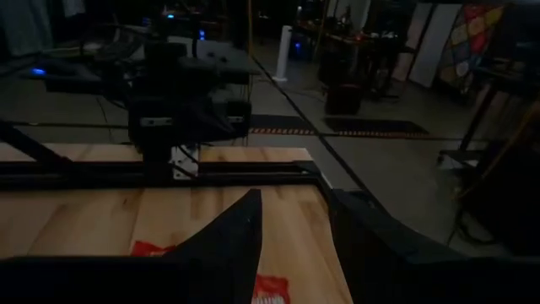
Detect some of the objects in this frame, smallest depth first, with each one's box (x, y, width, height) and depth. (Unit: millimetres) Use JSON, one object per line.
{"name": "black floor mat", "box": [250, 115, 64, 20], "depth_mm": 3177}
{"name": "black floor mat", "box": [325, 118, 104, 19], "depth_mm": 3419}
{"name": "black trash bin", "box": [325, 83, 37, 32], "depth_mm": 3706}

